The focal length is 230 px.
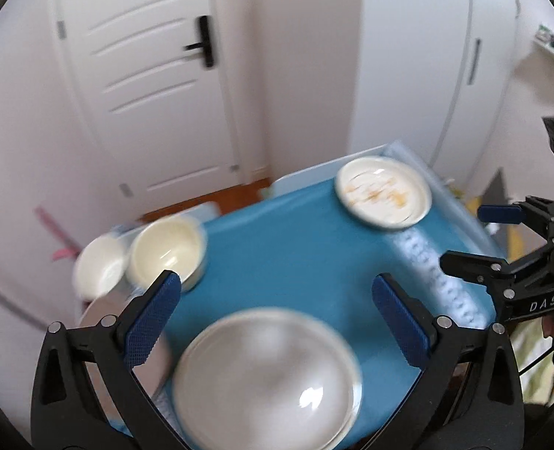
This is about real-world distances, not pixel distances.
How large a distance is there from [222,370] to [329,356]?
4.41 inches

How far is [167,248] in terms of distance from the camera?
0.287 m

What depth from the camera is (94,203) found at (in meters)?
0.829

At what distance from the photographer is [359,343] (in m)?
0.231

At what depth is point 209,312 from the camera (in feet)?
0.844

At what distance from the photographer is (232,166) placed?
3.977 ft

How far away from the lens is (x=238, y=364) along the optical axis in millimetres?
202

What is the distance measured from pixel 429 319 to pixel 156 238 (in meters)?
0.310

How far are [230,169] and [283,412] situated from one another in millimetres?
1190

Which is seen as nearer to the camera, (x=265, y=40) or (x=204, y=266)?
(x=204, y=266)

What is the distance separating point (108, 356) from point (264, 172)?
134.2 centimetres

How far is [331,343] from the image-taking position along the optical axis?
21.4 centimetres

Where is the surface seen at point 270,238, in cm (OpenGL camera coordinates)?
(-1.0, -2.0, -32.6)

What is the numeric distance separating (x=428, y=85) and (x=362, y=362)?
2.054ft

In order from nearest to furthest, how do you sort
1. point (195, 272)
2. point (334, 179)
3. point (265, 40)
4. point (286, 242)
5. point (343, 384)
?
1. point (343, 384)
2. point (195, 272)
3. point (286, 242)
4. point (334, 179)
5. point (265, 40)

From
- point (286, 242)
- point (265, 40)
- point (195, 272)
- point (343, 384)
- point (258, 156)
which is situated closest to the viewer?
point (343, 384)

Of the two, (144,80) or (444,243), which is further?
(144,80)

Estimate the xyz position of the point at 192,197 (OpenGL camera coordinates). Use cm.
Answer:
(-48.7, 15.9, -124.1)

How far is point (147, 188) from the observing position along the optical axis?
1.059m

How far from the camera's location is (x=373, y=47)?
1.016 ft

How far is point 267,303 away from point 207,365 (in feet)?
0.349

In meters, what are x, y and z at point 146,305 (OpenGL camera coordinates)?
(-0.049, -0.031, -0.072)

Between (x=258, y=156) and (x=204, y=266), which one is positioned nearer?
(x=204, y=266)
